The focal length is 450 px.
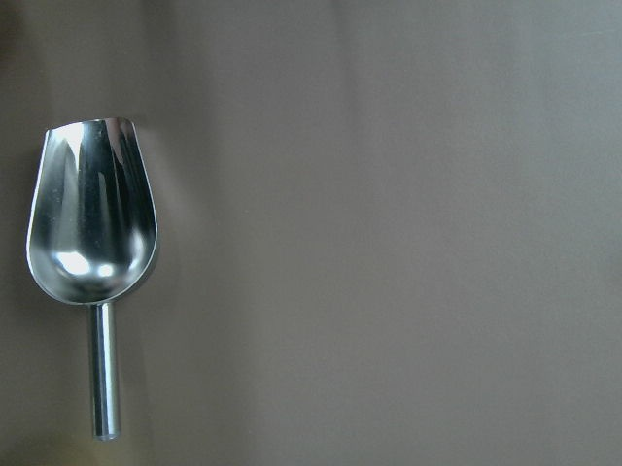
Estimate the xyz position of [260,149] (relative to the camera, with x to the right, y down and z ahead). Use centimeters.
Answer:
(-4.1, -6.7, 36.2)

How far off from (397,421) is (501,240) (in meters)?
0.168

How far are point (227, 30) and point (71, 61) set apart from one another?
131mm

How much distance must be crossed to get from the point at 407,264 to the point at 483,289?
6.4 centimetres

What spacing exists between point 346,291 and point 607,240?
0.211 m

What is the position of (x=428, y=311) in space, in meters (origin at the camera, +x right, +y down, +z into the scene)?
(0.093, 0.064, 0.361)

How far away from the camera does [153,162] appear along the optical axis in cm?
36.5

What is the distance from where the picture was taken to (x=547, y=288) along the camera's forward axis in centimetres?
35.8

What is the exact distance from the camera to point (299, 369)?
1.195 feet

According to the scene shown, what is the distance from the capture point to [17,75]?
1.204 feet

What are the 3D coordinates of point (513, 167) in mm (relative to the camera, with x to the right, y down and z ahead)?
(160, -51, 357)

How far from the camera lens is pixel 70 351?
36.8 cm

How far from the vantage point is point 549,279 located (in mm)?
358

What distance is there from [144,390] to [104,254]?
117 millimetres

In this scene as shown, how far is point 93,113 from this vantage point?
0.366m

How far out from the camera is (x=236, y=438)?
366mm

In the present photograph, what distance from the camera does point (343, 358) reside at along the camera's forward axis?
363mm

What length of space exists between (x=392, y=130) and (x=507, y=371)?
0.214 m
